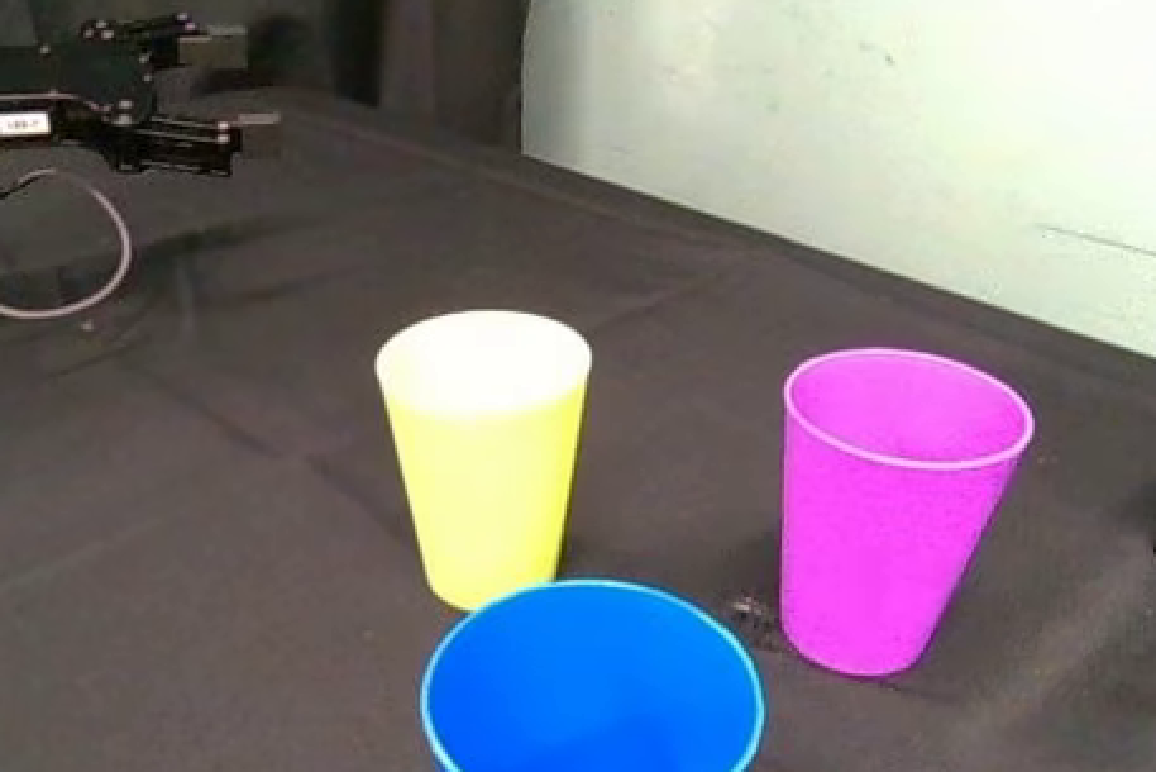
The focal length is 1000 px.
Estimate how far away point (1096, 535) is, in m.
0.35
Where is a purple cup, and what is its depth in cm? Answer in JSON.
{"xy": [884, 563], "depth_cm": 26.7}
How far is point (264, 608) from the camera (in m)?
0.33
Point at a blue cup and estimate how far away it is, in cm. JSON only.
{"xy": [590, 709], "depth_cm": 22.9}
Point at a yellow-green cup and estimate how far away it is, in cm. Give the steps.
Position in the image: (484, 391)
Opposite edges: (403, 474), (580, 432)
Size in pixels = √((580 - 403)² + (474 - 432)²) = 182 px
Actual size ≈ 5.5 cm
Depth = focal length × actual size / size in pixels = 1000 × 5.5 / 182 = 30.2 cm
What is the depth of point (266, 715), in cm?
29.6
